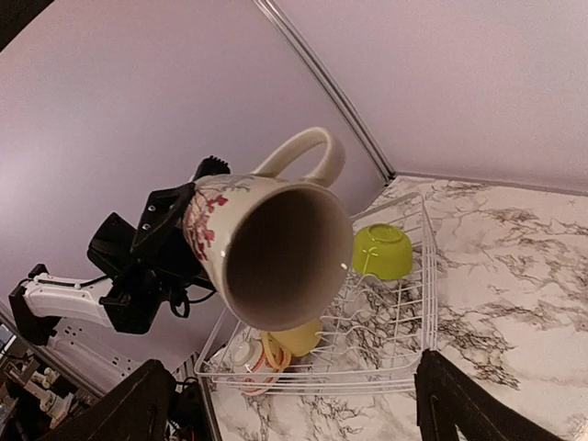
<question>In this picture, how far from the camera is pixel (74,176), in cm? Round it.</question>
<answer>~61 centimetres</answer>
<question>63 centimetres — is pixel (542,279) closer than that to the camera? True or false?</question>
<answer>true</answer>
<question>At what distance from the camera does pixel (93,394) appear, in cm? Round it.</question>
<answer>~67 centimetres</answer>
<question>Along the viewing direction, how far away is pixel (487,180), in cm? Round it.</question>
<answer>~57 centimetres</answer>
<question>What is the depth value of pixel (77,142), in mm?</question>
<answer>~600 millimetres</answer>
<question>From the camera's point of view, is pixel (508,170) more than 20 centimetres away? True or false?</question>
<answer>true</answer>
